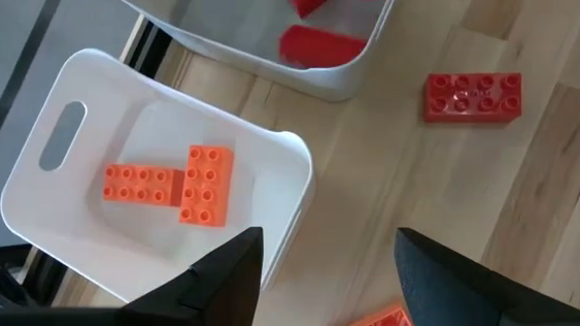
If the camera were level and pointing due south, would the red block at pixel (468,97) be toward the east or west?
West.
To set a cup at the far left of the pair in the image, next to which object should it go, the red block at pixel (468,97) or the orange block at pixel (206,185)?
The orange block.
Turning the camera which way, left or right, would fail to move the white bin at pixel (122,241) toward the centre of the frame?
Right.
